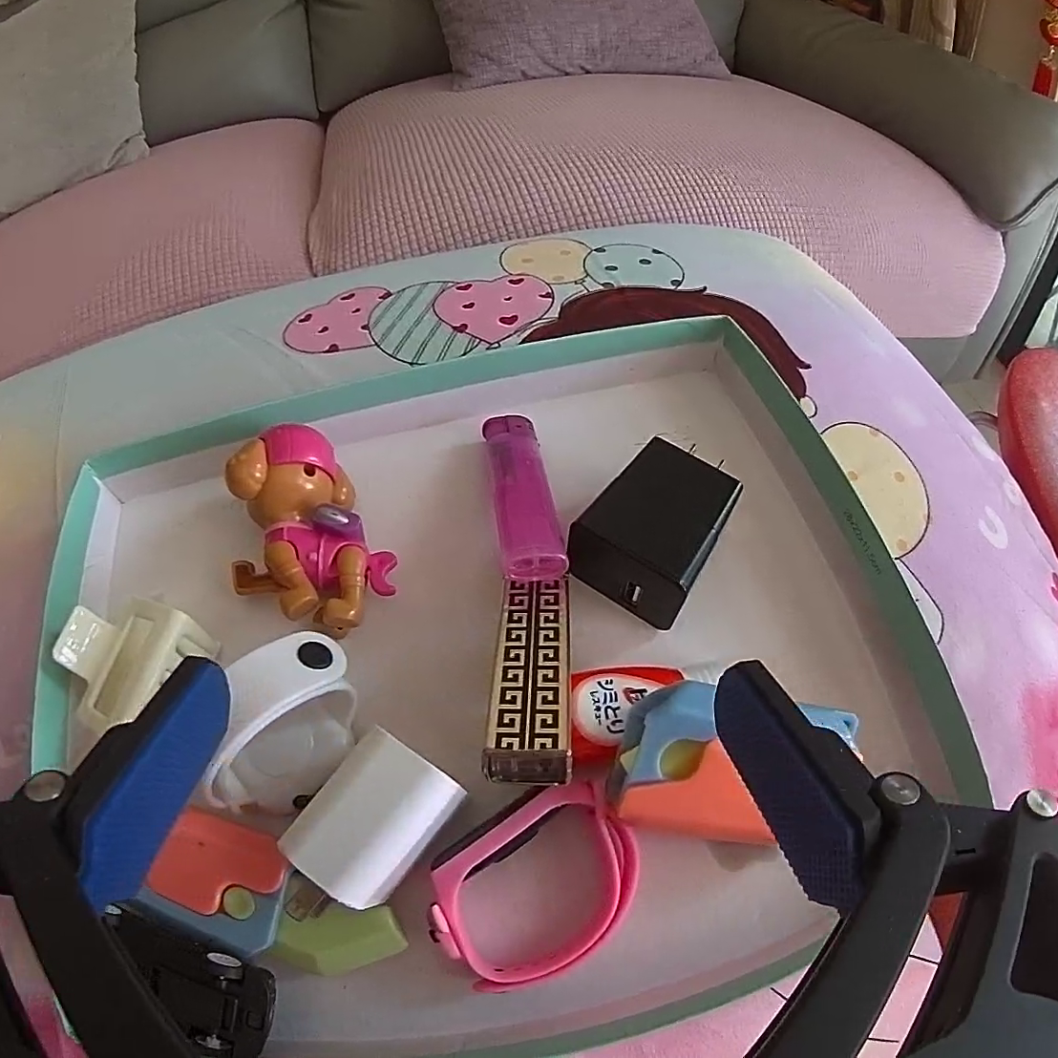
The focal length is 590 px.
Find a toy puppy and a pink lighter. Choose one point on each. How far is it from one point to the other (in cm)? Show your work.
Toy puppy: pixel (305, 539), depth ≈ 18.8 cm
Pink lighter: pixel (521, 493), depth ≈ 19.5 cm
Gap in the image plane ≈ 7.3 cm
Depth gap = 19.5 − 18.8 = 0.7 cm
Distance = √(gap in the image plane² + depth gap²) = √(7.3² + 0.7²) = 7.3 cm
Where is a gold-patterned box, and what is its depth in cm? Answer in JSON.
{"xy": [531, 682], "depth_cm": 14.2}
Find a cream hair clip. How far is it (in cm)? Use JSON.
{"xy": [128, 658], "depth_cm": 16.5}
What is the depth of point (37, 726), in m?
0.150
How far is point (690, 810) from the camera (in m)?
0.124
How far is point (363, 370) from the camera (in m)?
0.274
